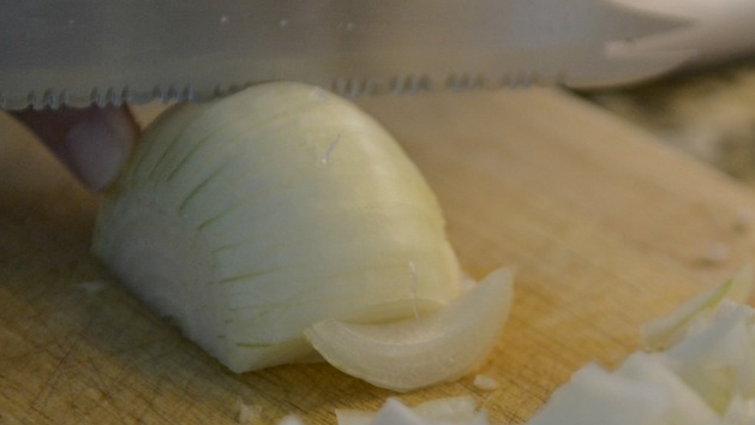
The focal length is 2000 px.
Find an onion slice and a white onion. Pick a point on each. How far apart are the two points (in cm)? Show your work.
Onion slice: pixel (420, 340), depth ≈ 34.8 cm
White onion: pixel (277, 227), depth ≈ 34.3 cm
Offset across the image ≈ 3.1 cm
Depth offset = 34.8 - 34.3 = 0.5 cm
Distance = √(offset across the image² + depth offset²) = √(3.1² + 0.5²) = 3.1 cm
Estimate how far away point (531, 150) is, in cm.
41.7
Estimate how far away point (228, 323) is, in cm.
34.6
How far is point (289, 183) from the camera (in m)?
0.345
